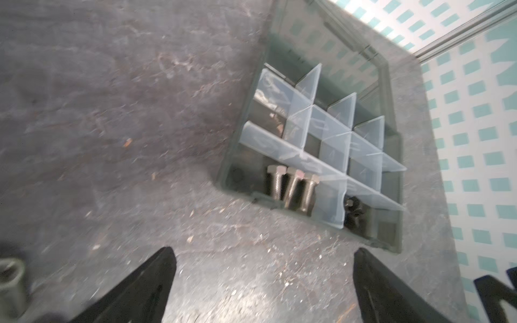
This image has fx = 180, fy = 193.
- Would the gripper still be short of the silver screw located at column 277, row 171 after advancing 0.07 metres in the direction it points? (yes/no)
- Yes
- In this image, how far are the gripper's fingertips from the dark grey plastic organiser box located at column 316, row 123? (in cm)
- 20.6 centimetres
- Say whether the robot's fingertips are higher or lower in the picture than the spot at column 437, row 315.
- Higher
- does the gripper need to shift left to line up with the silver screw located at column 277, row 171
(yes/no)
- No
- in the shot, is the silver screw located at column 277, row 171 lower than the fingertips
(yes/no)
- No
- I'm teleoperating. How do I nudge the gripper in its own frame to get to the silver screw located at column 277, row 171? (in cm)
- Right by 2.2 centimetres, down by 2.9 centimetres and forward by 13.3 centimetres
